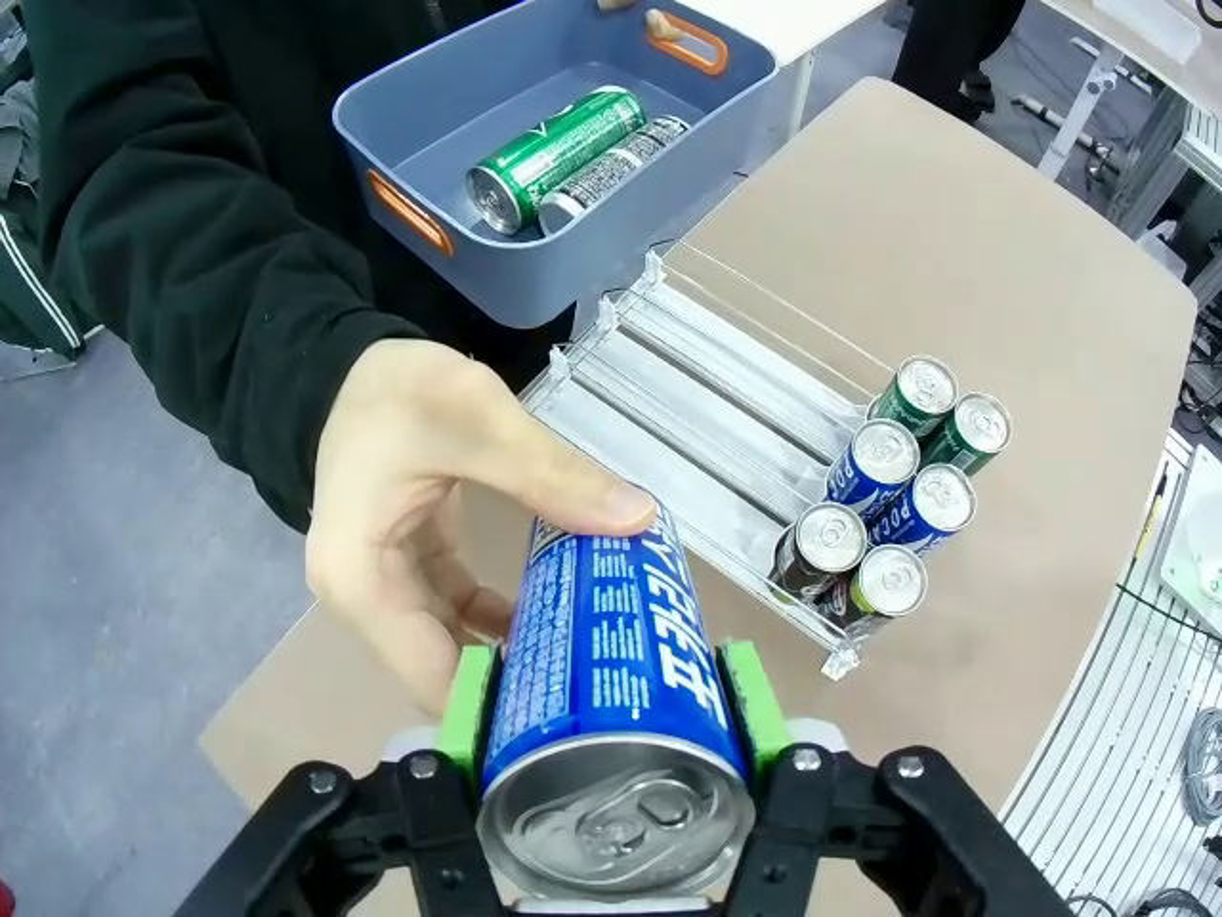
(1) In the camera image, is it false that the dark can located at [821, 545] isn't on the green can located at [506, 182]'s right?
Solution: yes
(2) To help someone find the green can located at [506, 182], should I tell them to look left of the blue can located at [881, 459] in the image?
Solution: yes
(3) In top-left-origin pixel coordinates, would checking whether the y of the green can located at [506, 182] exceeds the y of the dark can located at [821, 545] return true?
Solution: no
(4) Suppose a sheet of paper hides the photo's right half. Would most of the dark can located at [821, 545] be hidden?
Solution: yes
